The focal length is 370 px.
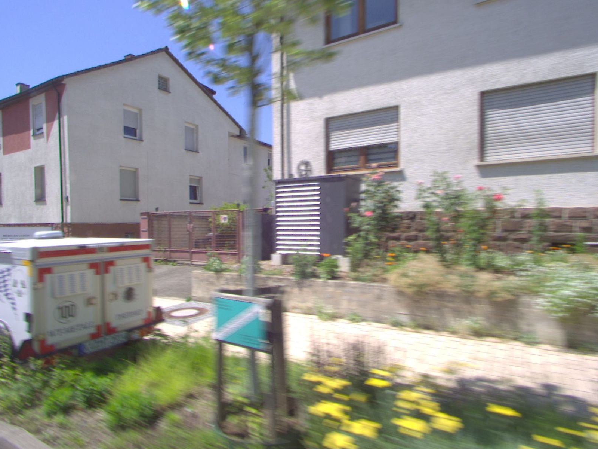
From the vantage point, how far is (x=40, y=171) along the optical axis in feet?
53.6

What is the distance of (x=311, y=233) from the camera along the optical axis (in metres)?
6.60

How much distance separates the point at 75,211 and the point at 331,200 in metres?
12.6

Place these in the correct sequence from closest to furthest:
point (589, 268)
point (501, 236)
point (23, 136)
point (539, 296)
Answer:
point (539, 296) < point (589, 268) < point (501, 236) < point (23, 136)

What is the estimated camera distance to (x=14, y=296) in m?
3.30

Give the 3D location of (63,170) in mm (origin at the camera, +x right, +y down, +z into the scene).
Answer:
(-9490, -2075, 14781)

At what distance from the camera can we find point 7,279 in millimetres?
3352

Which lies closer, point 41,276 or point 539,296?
point 41,276

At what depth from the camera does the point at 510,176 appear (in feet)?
22.2

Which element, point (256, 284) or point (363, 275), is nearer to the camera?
point (363, 275)

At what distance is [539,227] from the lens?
6.50m

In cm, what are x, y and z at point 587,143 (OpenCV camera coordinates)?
(488, -131, 625)

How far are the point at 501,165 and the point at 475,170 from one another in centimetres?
43

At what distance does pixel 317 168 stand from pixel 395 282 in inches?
176

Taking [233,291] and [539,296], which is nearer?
[539,296]

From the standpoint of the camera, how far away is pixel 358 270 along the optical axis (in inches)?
220

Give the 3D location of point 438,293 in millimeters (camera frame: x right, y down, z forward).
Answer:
(1811, 868, 4754)

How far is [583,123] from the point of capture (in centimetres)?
629

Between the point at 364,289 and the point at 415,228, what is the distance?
9.41ft

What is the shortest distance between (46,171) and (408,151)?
1534 centimetres

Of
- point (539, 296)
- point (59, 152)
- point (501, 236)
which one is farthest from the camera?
point (59, 152)

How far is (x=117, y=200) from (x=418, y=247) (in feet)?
45.1

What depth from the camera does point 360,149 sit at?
841 cm
